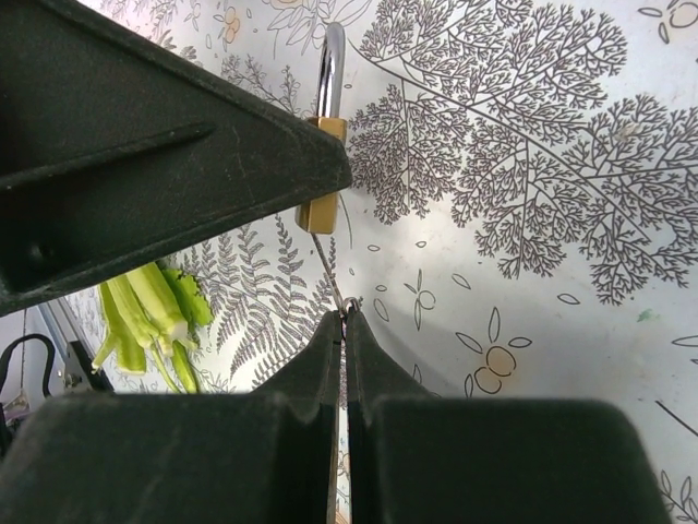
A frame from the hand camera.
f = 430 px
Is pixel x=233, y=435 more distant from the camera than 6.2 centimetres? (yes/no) no
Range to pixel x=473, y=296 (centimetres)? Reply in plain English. From where the picture was taken, pixel x=473, y=296 is about 13.7 centimetres away.
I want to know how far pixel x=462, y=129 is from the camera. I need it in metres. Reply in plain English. The z-distance from the camera to pixel x=462, y=129 is 0.137 metres.
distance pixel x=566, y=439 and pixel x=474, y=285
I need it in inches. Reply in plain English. The vector from pixel x=566, y=439 to pixel x=474, y=285 has a length of 4.2 inches.
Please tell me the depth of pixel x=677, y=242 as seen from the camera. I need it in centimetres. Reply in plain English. The distance between the lens and pixel x=677, y=242 is 10.1 centimetres.
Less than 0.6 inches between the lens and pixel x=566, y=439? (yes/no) no
